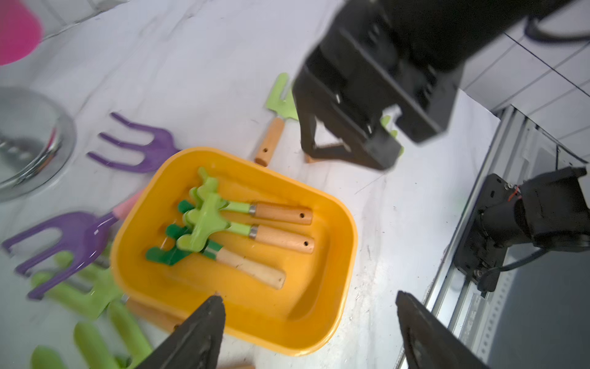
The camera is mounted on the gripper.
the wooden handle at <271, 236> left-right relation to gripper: Left
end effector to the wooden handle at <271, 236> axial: 14.8 cm
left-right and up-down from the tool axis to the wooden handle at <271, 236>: Left by 4.2 cm, then down by 8.8 cm
